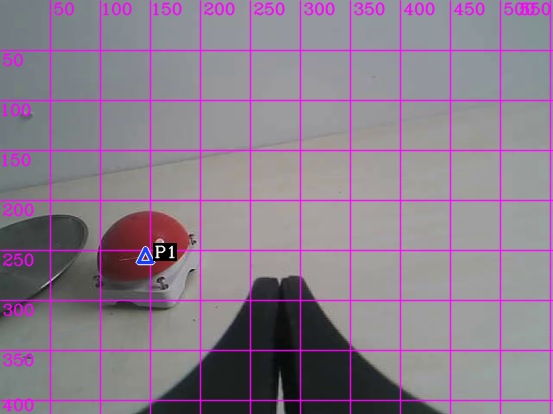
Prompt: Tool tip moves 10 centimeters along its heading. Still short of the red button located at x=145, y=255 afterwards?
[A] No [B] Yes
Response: [B] Yes

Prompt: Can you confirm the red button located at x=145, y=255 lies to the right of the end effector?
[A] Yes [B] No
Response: [B] No

